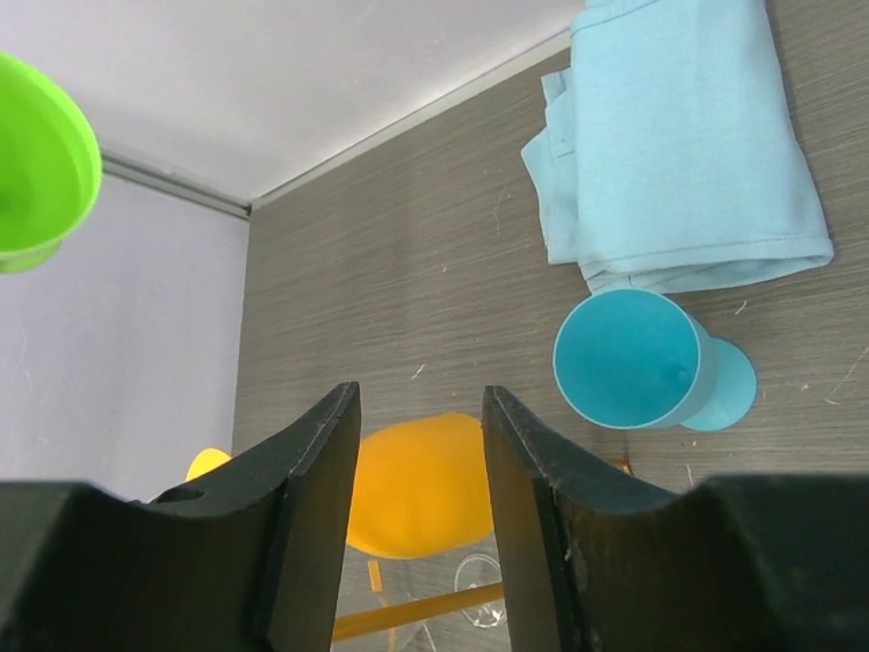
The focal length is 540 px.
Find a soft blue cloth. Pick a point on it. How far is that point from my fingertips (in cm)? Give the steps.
Where the fingertips would meet: at (419, 396), depth ≈ 14.9 cm
Soft blue cloth: at (668, 169), depth ≈ 41.6 cm
Forward = object depth - fingertip depth = 41.6 - 14.9 = 26.7 cm
Right of the fingertips ≈ 19.2 cm
Down from the fingertips ≈ -14.6 cm
Distance = sqrt(forward^2 + right^2 + down^2) = sqrt(26.7^2 + 19.2^2 + (-14.6)^2) = 36.0 cm
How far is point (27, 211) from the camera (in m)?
0.237
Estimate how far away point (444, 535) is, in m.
0.301
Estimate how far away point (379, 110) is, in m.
0.737
